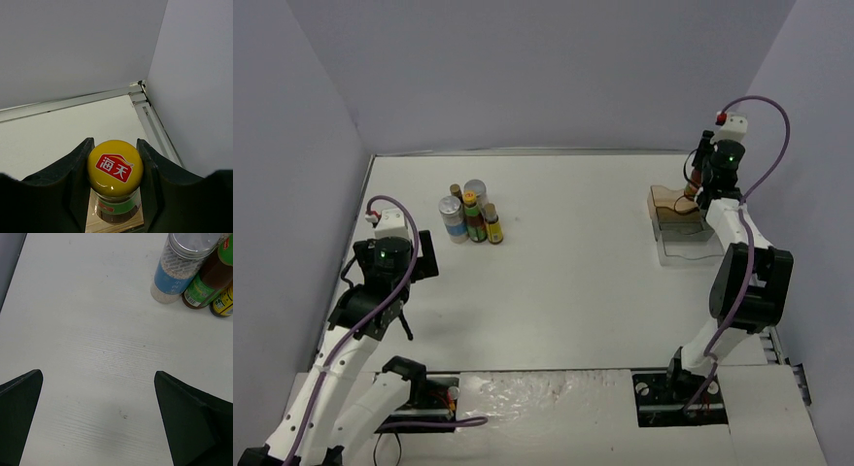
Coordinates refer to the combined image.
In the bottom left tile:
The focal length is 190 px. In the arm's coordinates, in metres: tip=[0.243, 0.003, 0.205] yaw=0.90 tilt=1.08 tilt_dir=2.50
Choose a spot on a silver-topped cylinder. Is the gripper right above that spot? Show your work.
Silver-topped cylinder: pixel (177, 267)
Going straight down, the gripper lands at: (107, 384)
Offset right in the image ≈ 0.096 m
Offset up in the image ≈ 0.145 m
Image right, in the arm's axes = (cos(yaw), sin(yaw)) = (cos(0.90), sin(0.90)) = (0.622, 0.783)
Image up, in the arm's axes = (-sin(yaw), cos(yaw)) = (-0.783, 0.622)
Move = offset right × image right + offset up × image up = 0.096 × (0.622, 0.783) + 0.145 × (-0.783, 0.622) = (-0.054, 0.165) m
New position = tip + move = (0.243, 0.003) + (-0.054, 0.165) = (0.189, 0.168) m
Length of the move = √((-0.054)² + 0.165²) = 0.174 m
Lined up (within 0.02 m)? 0.174 ≥ 0.02, so no
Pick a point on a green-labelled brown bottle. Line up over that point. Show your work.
Green-labelled brown bottle: pixel (204, 286)
Going straight down, the gripper lands at: (107, 384)
Offset right in the image ≈ 0.147 m
Offset up in the image ≈ 0.140 m
Image right, in the arm's axes = (cos(yaw), sin(yaw)) = (cos(0.90), sin(0.90)) = (0.622, 0.783)
Image up, in the arm's axes = (-sin(yaw), cos(yaw)) = (-0.783, 0.622)
Move = offset right × image right + offset up × image up = 0.147 × (0.622, 0.783) + 0.140 × (-0.783, 0.622) = (-0.018, 0.202) m
New position = tip + move = (0.243, 0.003) + (-0.018, 0.202) = (0.225, 0.205) m
Length of the move = √((-0.018)² + 0.202²) = 0.203 m
Lined up before moving (within 0.02 m)? 0.203 ≥ 0.02, so no
